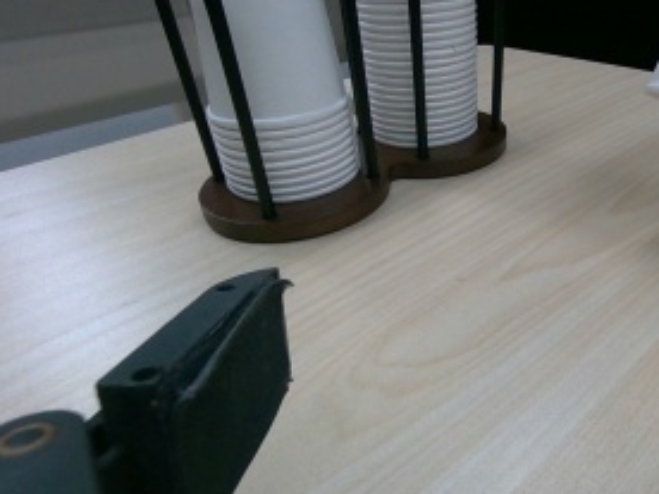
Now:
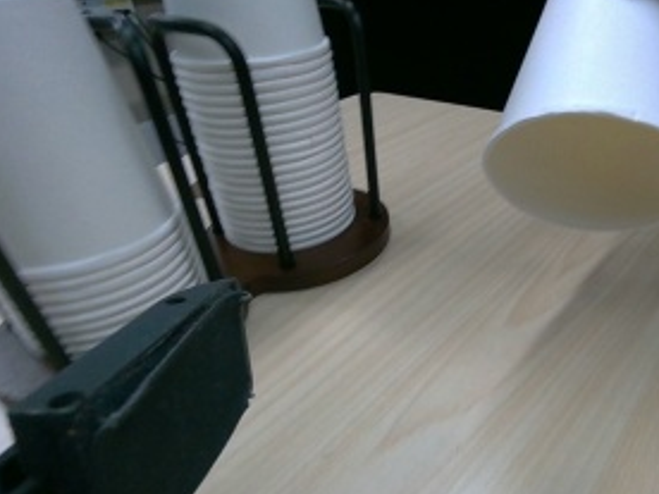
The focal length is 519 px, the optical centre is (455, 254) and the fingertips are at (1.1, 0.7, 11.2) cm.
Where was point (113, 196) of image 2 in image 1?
[311, 70]
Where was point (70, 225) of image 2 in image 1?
[281, 85]
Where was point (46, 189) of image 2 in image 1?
[271, 56]
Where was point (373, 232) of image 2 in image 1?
[493, 140]
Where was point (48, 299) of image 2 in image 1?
[262, 145]
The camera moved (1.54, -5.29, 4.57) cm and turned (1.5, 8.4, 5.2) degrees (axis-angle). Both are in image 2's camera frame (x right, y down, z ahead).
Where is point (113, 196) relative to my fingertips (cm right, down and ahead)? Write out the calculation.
Match in image 1: (311, 70)
Lens distortion: small
Without the rotation = (311, 70) rotated by (-1.5, -8.4, -5.2) degrees = (210, 93)
Disparity in y = 93 - 196 = -103 px
Pixels from centre = 93 - 254 = -161 px
Depth = (focal length * move down - pixels from centre * move ahead) / disparity = (519 * (-5.29) - (-161) * 4.57) / (-103) = (-2745.51 - (-735.77)) / (-103) = -2009.74 / (-103) = 19.5 cm
Right of the camera: about -13.0 cm
Down from the camera: about -2.2 cm
Offset = (right, down, depth) - fingertips = (-13.0, -2.2, 19.5) - (1.1, 0.7, 11.2) = (-14.1, -2.9, 8.3) cm
If I closed now, would that point be between the fingertips? no
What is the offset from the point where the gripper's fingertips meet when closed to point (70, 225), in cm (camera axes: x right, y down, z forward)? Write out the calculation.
Match in image 1: (281, 85)
Lens distortion: small
Without the rotation = (281, 85) rotated by (-1.5, -8.4, -5.2) degrees = (178, 110)
Disparity in y = 110 - 225 = -115 px
Pixels from centre = 110 - 254 = -144 px
Depth = (focal length * move down - pixels from centre * move ahead) / disparity = (519 * (-5.29) - (-144) * 4.57) / (-115) = (-2745.51 - (-658.08)) / (-115) = -2087.43 / (-115) = 18.2 cm
Right of the camera: about -13.7 cm
Down from the camera: about -1.0 cm
Offset = (right, down, depth) - fingertips = (-13.7, -1.0, 18.2) - (1.1, 0.7, 11.2) = (-14.8, -1.7, 7.0) cm
If I closed now, would that point be between the fingertips? no
